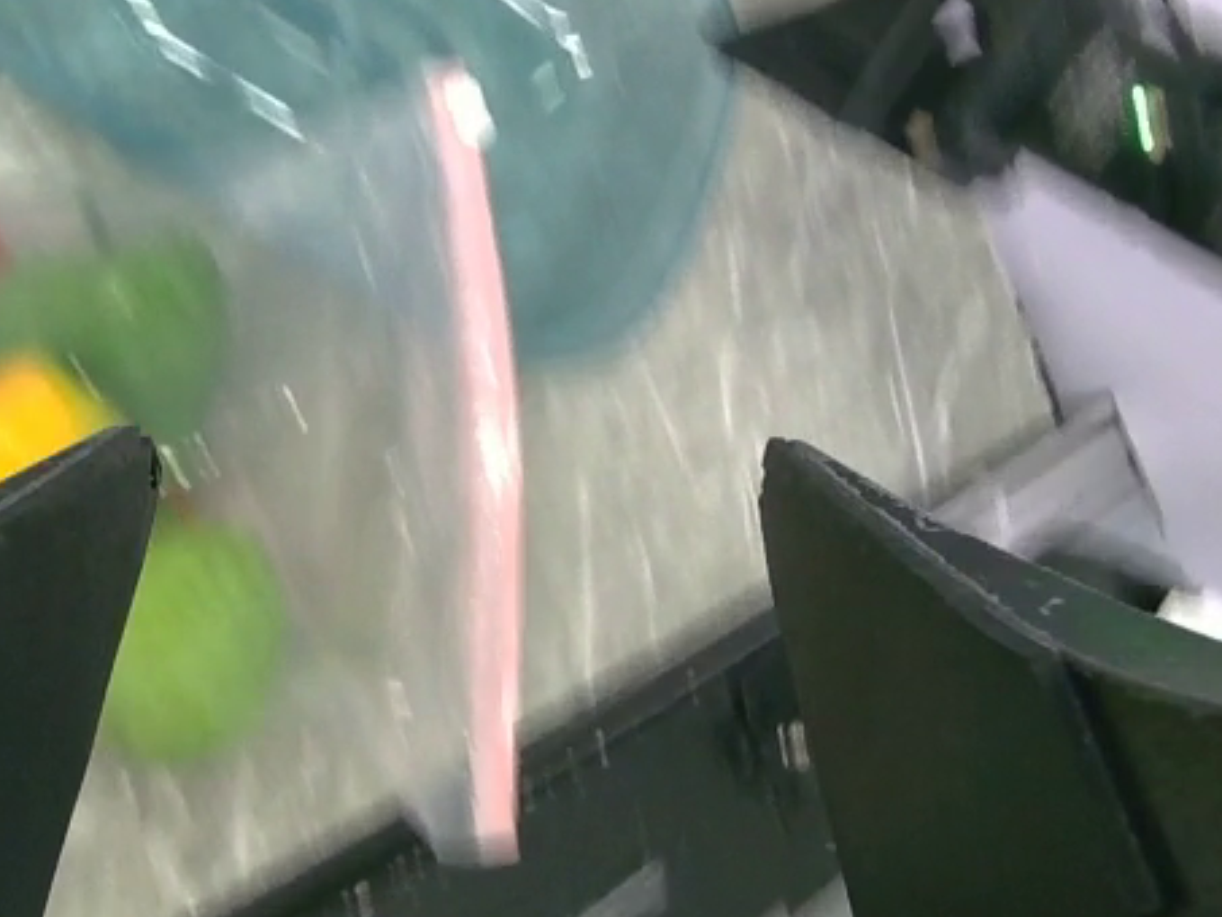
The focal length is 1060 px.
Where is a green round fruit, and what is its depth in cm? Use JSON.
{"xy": [198, 656], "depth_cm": 30.0}
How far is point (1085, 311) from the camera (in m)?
0.712
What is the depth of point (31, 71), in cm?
41.3
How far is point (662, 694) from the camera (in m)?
0.489
